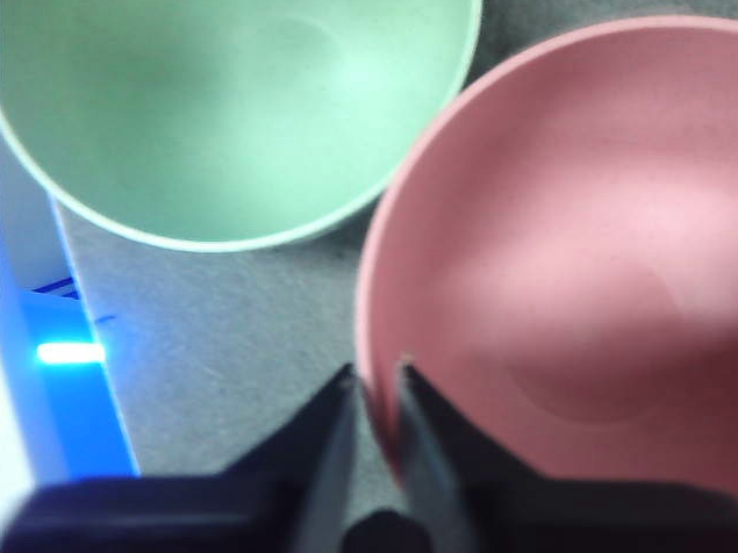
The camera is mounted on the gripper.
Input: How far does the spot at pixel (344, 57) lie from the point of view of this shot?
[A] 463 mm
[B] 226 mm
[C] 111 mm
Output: B
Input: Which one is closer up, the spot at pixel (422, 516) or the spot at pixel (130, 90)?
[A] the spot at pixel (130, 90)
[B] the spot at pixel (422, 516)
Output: B
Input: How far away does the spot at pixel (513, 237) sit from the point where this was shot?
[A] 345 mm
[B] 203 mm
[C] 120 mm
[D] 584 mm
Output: B
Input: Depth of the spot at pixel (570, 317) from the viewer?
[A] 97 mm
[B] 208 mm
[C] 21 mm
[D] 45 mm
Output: B
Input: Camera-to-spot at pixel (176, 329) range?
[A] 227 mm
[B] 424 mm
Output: A
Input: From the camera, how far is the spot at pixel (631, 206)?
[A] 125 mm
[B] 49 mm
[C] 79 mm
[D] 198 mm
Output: D
